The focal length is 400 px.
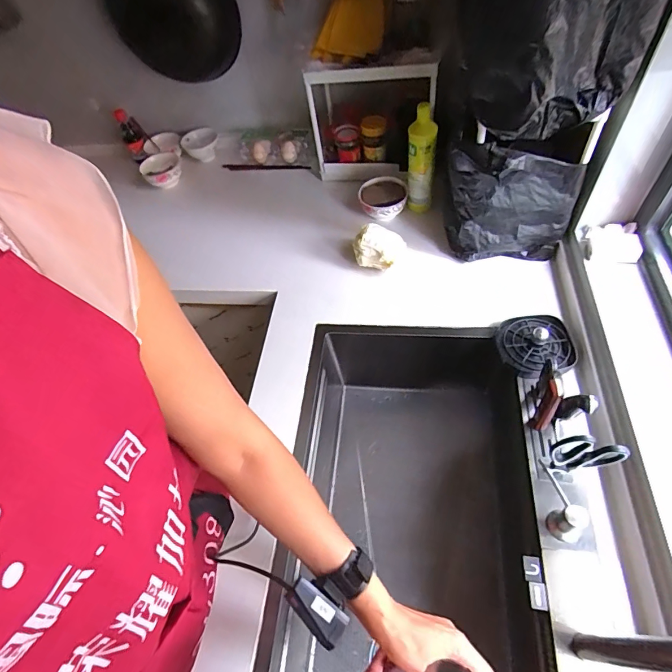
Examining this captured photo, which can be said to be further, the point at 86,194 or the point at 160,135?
the point at 160,135

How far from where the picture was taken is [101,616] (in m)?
0.238

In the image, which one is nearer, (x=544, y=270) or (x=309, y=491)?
(x=309, y=491)

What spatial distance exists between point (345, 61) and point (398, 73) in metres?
0.157

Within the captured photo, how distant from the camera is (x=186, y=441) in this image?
0.361m

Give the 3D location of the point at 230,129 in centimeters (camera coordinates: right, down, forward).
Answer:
(-32.7, -64.0, 124.6)

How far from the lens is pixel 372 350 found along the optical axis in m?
0.850

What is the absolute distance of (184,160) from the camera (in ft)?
3.952

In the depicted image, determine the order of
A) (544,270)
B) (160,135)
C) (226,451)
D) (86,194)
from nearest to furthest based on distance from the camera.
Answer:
(86,194) → (226,451) → (544,270) → (160,135)

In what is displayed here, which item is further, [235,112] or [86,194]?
[235,112]

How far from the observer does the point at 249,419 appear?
0.412 meters

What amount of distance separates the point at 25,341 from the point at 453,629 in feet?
1.666

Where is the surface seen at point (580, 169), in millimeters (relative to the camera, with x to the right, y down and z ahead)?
(428, -292, 706)

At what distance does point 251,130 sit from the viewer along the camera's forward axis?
3.993ft

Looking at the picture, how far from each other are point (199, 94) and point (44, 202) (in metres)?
1.248

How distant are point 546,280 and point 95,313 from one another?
859 mm

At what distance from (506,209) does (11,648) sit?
84.5 centimetres

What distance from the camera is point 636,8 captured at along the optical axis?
1.710 feet

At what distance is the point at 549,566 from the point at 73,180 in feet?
2.206

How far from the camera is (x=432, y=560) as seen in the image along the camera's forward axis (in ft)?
2.959

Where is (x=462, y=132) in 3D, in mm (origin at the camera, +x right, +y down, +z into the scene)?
(268, -430, 851)

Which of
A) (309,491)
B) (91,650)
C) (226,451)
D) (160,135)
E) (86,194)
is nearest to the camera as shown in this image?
(86,194)

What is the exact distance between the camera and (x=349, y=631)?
27.58 inches
